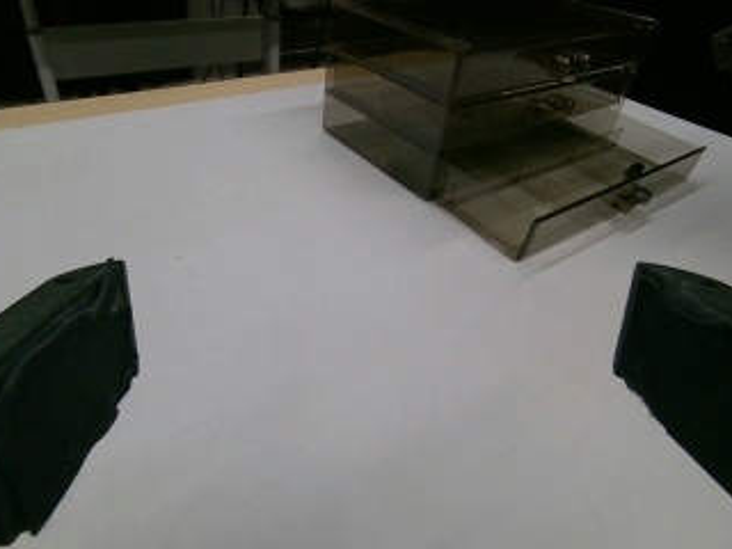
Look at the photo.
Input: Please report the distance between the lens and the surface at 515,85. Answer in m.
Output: ~0.342 m.
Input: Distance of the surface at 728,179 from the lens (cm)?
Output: ~44.9 cm.
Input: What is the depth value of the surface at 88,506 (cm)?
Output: ~16.6 cm.
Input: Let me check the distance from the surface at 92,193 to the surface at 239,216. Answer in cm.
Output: ~9.8 cm.
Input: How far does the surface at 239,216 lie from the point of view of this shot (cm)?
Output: ~31.3 cm.
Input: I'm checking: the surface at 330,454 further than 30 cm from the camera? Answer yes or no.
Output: No.
